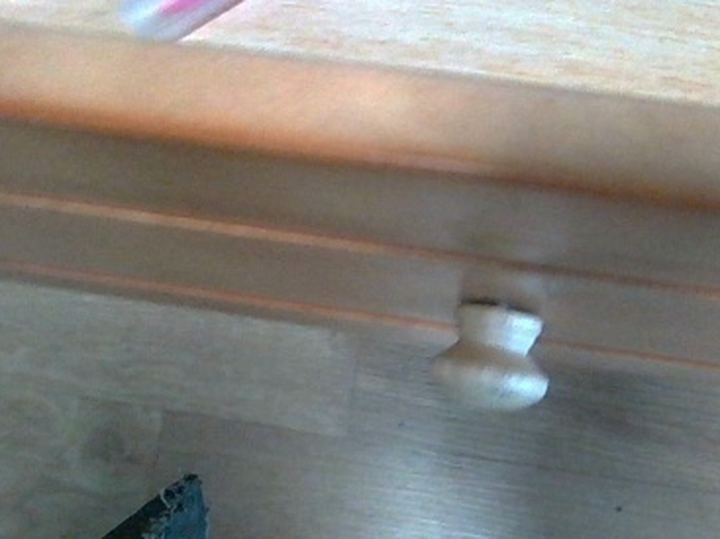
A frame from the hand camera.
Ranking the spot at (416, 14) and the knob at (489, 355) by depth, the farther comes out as the spot at (416, 14).
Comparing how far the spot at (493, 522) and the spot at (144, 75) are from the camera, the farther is the spot at (493, 522).
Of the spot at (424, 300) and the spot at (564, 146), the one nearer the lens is the spot at (564, 146).
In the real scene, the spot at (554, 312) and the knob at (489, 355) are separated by 1.7 cm, point to point.
